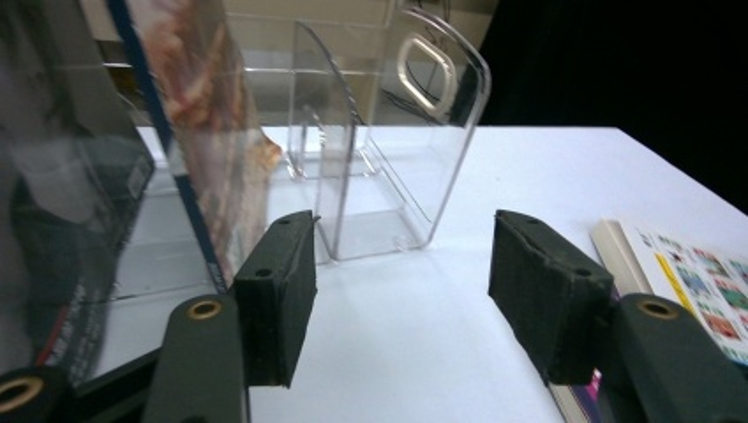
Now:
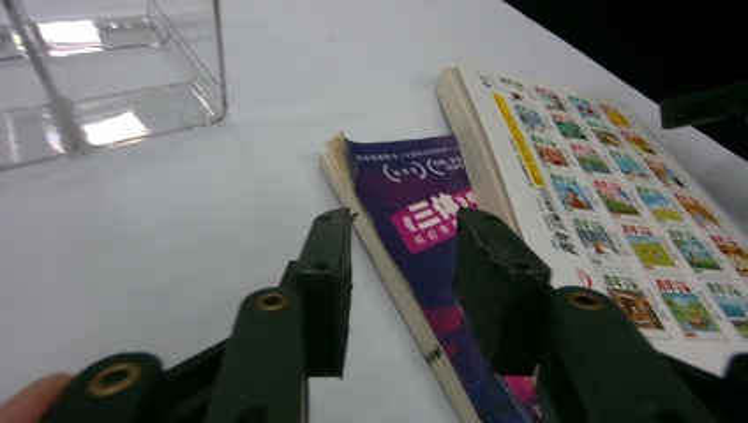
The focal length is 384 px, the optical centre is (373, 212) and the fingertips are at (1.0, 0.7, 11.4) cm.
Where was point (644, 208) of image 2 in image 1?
out of view
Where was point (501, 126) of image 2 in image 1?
[667, 288]
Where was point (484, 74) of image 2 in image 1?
[643, 232]
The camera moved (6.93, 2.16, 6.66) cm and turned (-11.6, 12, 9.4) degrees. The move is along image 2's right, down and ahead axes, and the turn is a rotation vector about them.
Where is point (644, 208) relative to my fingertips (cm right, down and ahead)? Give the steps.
In image 1: out of view, so can't triangulate
Depth ≈ 24.4 cm
Right of the camera ≈ 17.5 cm
Down from the camera ≈ -0.2 cm
From the fingertips = (right, down, depth) − fingertips = (17.5, -0.2, 24.4) − (1.0, 0.7, 11.4) = (16.5, -0.9, 13.0) cm
Between the fingers? no
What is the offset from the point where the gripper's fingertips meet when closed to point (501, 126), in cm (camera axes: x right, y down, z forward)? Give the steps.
In image 1: (667, 288)
Lens distortion: small
Without the rotation = (667, 288) rotated by (11.6, -12, -9.4) degrees = (556, 168)
Disparity in x = 556 − 501 = 55 px
Pixels from centre = 556 − 373 = 183 px
Depth = (focal length × move right − pixels from centre × move ahead) ÷ disparity = (384 × 6.93 − 183 × 6.66) ÷ 55 = (2661.12 − 1218.78) ÷ 55 = 1442.34 ÷ 55 = 26.2 cm
Right of the camera = (x − centre x) × depth ÷ focal length = (501 − 373) × 26.2 ÷ 384 = 8.7 cm
Down from the camera = (y − centre y) × depth ÷ focal length = (126 − 212) × 26.2 ÷ 384 = -5.9 cm
From the fingertips = (right, down, depth) − fingertips = (8.7, -5.9, 26.2) − (1.0, 0.7, 11.4) = (7.7, -6.6, 14.8) cm
Between the fingers? no
